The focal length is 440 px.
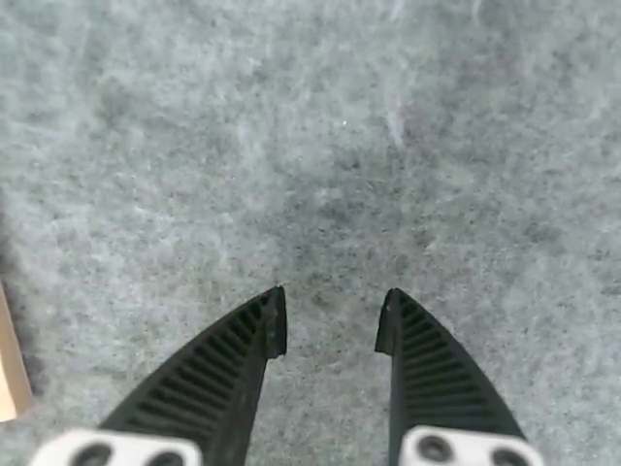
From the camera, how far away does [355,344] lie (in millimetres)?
146

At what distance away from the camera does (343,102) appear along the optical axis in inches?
5.31

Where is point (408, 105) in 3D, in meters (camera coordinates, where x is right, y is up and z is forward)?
(0.032, 0.038, 0.137)

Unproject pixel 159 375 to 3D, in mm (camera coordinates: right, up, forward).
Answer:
(-31, -31, 92)

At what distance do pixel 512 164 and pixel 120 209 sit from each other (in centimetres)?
12.4

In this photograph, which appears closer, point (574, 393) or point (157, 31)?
point (157, 31)

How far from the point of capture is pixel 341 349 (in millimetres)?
146

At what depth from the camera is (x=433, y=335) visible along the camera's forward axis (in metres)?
0.108

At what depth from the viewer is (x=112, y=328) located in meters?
0.139

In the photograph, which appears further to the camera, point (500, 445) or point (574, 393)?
point (574, 393)

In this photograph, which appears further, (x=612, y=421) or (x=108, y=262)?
(x=612, y=421)

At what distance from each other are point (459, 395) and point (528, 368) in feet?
0.264

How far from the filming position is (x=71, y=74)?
12.9 centimetres

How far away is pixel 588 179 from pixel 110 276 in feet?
0.513

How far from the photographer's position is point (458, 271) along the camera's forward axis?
0.146m

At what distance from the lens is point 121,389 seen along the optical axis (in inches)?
5.60

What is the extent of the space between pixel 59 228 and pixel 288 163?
72 millimetres
